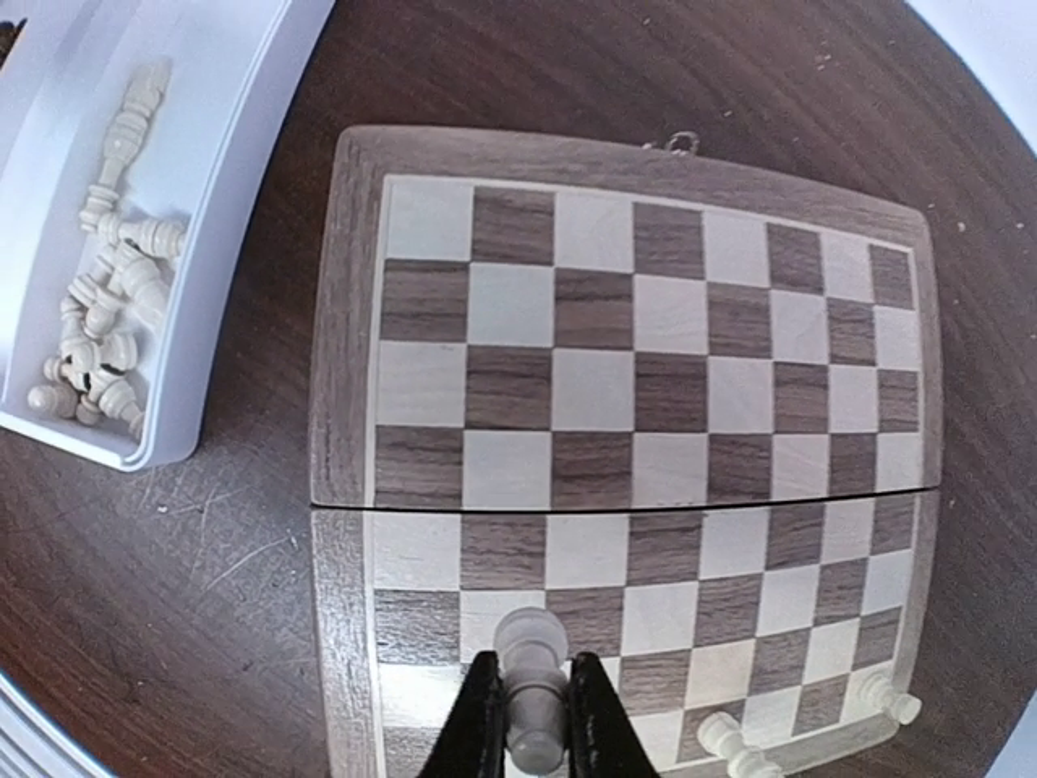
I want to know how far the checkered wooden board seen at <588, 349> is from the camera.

about 19.8 centimeters

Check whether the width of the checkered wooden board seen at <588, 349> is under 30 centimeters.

yes

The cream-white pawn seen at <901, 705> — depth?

about 18.4 centimeters

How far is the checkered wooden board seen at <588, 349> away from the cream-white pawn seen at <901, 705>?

about 22.3 centimeters

